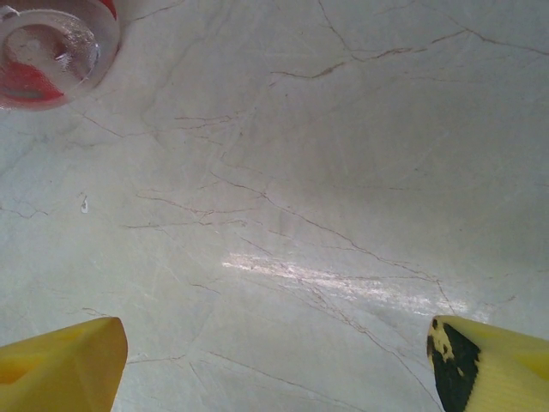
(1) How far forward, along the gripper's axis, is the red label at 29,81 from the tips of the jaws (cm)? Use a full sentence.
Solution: Ignoring sideways offset, the red label at 29,81 is ahead of the fingertips along the gripper's axis by 9.0 cm.
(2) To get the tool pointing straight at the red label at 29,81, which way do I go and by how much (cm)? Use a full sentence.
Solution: The in-plane displacement between the gripper axis and the red label at 29,81 amounts to 11.0 cm left and 5.7 cm up.
